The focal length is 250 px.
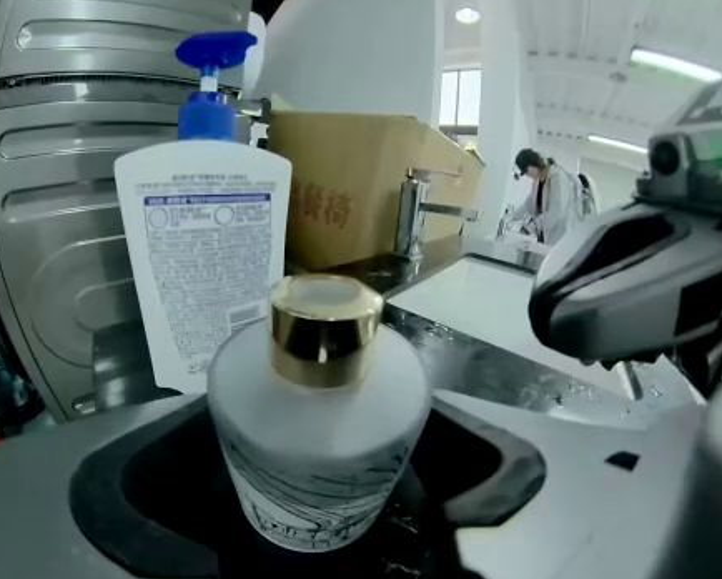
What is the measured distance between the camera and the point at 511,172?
146.0 cm

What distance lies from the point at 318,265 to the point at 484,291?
42.0cm

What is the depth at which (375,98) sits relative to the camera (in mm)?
983

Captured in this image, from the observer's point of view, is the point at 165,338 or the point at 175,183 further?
the point at 165,338

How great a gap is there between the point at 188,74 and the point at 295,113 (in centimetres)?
33.3

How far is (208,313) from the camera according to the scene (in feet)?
0.37

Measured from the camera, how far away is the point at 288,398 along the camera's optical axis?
69 mm

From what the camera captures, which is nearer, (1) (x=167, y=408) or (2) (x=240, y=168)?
(1) (x=167, y=408)

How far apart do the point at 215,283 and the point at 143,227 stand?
1.70 inches

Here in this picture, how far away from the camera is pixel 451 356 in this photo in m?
0.21

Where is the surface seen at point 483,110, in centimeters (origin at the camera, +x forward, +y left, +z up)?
(138.4, -84.2, 114.3)

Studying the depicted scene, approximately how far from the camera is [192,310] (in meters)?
0.11

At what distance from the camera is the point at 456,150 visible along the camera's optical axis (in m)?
0.57

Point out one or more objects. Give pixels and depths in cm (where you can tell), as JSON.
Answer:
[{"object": "bottle", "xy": [315, 426], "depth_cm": 6.3}, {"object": "ribbed metal casing", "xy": [97, 103]}]

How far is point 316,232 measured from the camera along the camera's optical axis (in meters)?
0.63

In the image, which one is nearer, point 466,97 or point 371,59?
point 371,59

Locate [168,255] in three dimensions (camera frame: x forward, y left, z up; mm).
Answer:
(92, 86, 15)

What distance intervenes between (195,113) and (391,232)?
1.621ft
